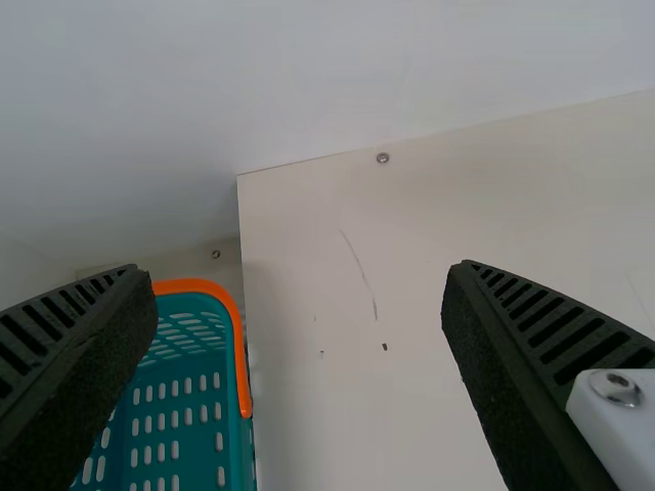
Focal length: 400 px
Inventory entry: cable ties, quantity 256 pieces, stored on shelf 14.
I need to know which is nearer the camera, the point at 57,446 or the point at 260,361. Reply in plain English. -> The point at 57,446 is in front.
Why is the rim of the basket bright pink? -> The basket's rim is not pink; it is orange.
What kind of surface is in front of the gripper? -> It is a flat, pale off-white panel with a few scratches and dark marks, next to a plain light-coloured wall.
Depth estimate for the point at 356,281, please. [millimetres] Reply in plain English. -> Roughly 402 millimeters from the viewpoint.
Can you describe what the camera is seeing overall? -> Two dark, ridged gripper fingers reach in from the left and right edges of the view. Part of a plastic basket with slotted holes shows at the lower left, and nothing is held between the fingers.
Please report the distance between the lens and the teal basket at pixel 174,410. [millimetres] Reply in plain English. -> Close to 514 millimeters.
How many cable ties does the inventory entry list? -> The entry lists 256 pieces.
